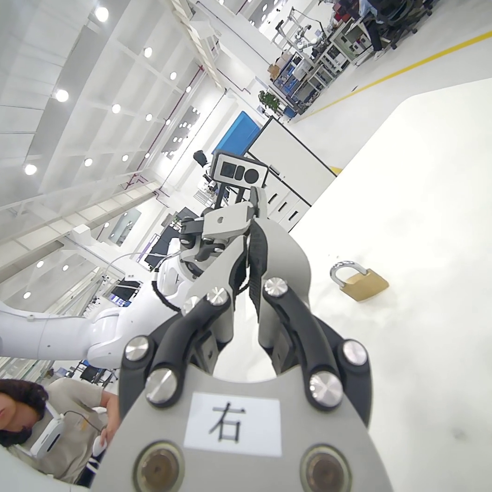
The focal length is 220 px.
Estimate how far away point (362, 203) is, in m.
0.379
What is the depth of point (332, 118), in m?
3.378
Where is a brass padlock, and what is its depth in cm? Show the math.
Location: (365, 284)
Opposite edges: (348, 295), (365, 268)
Apparent span = √((365 - 348)² + (295 - 268)²) = 32 px
Actual span ≈ 3.8 cm
Depth = focal length · actual span / apparent span = 220 · 3.8 / 32 = 26.1 cm
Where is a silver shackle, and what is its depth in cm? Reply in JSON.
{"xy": [354, 265], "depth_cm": 26.3}
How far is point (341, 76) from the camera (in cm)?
433.3
